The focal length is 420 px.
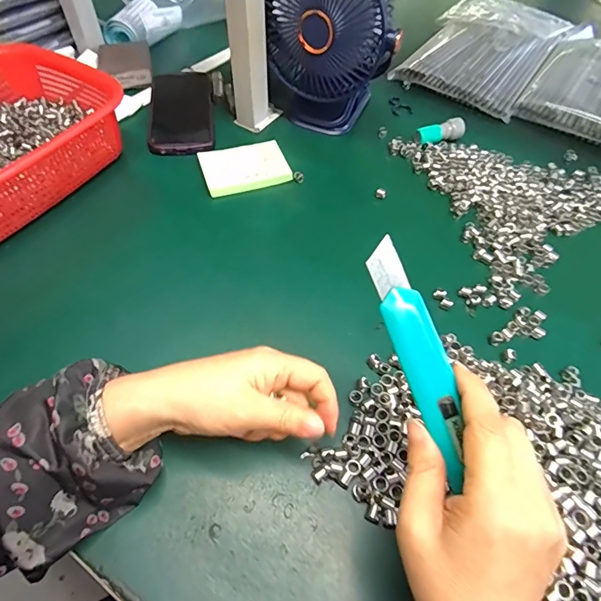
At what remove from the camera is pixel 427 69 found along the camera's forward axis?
2.041 feet

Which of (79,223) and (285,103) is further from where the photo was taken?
(285,103)

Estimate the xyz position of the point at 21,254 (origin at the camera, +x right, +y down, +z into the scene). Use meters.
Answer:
(-0.279, -0.046, 0.417)

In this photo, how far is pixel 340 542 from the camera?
0.272 m

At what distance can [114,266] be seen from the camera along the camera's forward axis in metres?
0.441

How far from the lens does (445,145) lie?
52.7 cm

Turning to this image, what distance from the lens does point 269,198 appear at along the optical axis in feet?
1.562

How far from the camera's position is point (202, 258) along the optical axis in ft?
1.513

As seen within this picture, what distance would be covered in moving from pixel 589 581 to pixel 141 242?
0.467 meters

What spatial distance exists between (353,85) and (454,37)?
315 millimetres

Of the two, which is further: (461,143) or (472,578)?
(461,143)

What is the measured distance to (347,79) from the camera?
1.622 feet

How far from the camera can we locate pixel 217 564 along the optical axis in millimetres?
263

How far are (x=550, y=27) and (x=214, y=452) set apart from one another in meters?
0.863

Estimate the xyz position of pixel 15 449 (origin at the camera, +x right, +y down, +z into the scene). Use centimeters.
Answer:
(-16.0, 8.4, 23.4)

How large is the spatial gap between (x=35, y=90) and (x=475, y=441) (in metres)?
0.618

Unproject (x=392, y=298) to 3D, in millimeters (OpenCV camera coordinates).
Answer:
(49, -1, 221)

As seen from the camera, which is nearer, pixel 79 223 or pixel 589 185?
pixel 79 223

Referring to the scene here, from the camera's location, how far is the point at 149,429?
0.257 meters

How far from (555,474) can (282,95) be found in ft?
1.684

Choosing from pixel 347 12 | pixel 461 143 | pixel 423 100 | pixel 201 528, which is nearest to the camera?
pixel 201 528

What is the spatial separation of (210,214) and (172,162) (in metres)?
0.088

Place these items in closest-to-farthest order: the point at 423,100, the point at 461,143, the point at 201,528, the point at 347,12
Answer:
the point at 201,528, the point at 347,12, the point at 461,143, the point at 423,100
